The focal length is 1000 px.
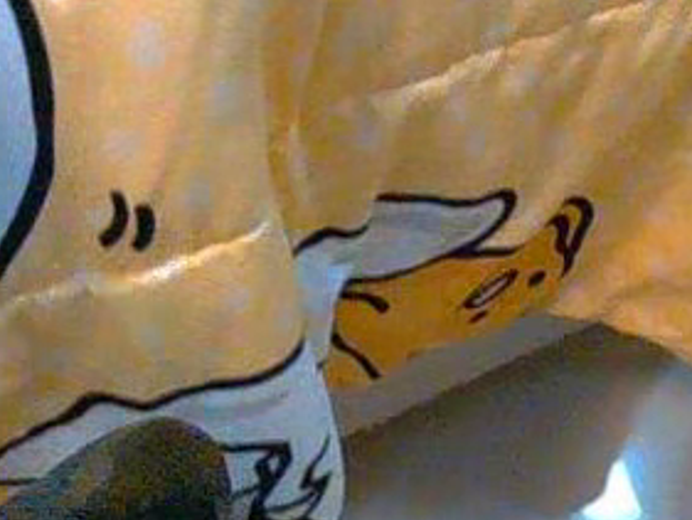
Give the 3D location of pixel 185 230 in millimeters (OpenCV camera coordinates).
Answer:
(-41, -7, 274)

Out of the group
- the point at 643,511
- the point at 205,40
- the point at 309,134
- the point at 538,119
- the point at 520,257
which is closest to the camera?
the point at 205,40

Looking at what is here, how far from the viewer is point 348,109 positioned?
11.78 inches

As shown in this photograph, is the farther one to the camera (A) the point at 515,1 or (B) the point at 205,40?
(A) the point at 515,1

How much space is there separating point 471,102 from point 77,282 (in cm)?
13.4

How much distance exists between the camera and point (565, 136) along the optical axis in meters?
0.367

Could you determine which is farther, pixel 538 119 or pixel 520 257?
pixel 520 257

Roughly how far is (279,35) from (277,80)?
0.040 ft

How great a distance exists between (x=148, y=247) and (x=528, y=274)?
0.780 ft

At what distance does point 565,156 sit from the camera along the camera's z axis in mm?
378

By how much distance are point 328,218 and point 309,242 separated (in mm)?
11

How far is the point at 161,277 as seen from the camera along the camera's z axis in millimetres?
283

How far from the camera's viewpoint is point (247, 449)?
34.7 cm

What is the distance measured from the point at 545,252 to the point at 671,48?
0.427 feet

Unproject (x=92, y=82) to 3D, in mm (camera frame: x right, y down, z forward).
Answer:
(-56, -39, 241)

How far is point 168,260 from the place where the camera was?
280 millimetres

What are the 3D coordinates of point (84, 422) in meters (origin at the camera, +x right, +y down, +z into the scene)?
(-0.083, 0.053, 0.331)

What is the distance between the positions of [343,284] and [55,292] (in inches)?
5.09

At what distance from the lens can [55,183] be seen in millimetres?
258

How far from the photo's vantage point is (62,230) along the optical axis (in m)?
0.270

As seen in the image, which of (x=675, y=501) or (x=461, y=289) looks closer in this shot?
(x=461, y=289)

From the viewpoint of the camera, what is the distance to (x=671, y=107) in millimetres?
379

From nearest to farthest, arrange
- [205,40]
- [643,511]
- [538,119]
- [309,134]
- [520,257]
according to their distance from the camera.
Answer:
[205,40] < [309,134] < [538,119] < [520,257] < [643,511]
